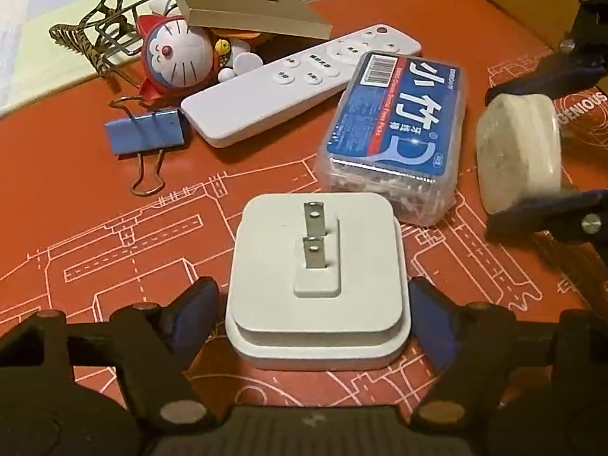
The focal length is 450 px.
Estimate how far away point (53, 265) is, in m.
0.181
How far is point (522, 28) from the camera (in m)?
0.289
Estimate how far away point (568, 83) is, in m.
0.162
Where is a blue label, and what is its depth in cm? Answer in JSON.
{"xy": [396, 118], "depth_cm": 18.6}
